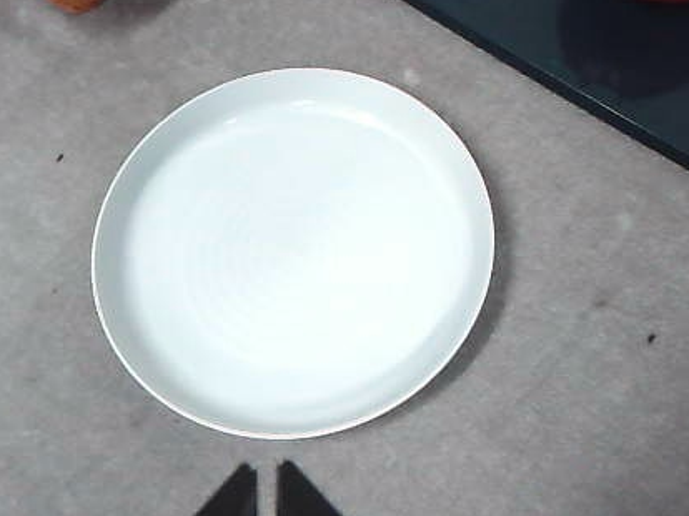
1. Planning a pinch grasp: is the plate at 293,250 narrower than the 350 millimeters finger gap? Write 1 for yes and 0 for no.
1
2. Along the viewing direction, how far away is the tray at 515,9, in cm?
Estimated at 38.0 centimeters.
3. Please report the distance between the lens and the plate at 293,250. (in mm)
Close to 358 millimeters.
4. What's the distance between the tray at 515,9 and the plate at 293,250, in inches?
6.6 inches
